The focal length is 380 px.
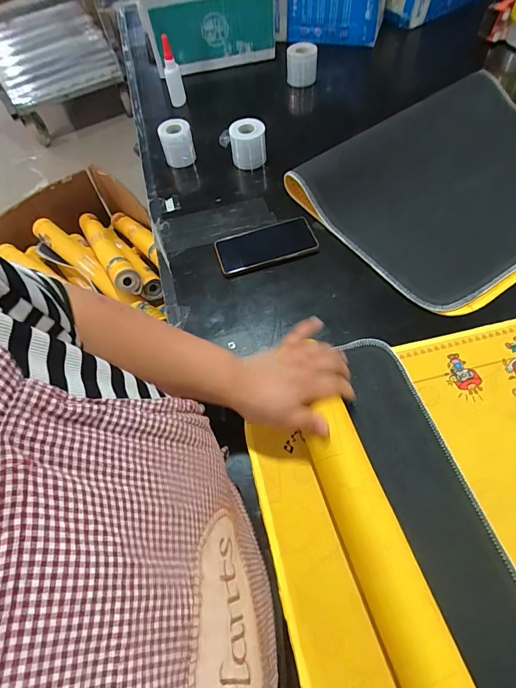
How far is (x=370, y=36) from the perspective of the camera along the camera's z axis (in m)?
0.90

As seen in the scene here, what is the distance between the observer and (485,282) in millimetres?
576

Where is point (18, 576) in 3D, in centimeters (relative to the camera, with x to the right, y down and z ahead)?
(-9.2, 9.0, 14.6)

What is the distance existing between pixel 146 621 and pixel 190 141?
30.69 inches

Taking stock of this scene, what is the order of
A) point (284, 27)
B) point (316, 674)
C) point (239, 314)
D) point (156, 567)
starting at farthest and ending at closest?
point (284, 27) > point (239, 314) > point (316, 674) > point (156, 567)

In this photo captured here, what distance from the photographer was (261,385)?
0.42m

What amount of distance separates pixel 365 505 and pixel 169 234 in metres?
0.54

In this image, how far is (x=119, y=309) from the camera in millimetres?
395

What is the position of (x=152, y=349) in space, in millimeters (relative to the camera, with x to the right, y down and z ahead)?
(-111, 6, 400)

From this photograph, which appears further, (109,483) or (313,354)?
(313,354)

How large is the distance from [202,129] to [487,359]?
2.914 ft

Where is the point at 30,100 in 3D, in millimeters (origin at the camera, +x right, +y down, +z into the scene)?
(-1325, -1416, 2211)

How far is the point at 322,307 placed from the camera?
23.20 inches

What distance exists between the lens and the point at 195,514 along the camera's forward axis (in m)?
0.23

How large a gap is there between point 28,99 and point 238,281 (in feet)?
8.10

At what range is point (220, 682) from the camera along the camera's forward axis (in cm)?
19.8

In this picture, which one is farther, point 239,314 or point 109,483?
point 239,314

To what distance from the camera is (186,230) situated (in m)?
0.69

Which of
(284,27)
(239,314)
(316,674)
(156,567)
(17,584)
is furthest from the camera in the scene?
(284,27)

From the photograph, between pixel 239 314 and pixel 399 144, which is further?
pixel 399 144

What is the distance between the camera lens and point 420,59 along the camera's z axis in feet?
3.26

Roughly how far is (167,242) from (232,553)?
55.3 centimetres

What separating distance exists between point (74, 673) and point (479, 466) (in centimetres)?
44.6
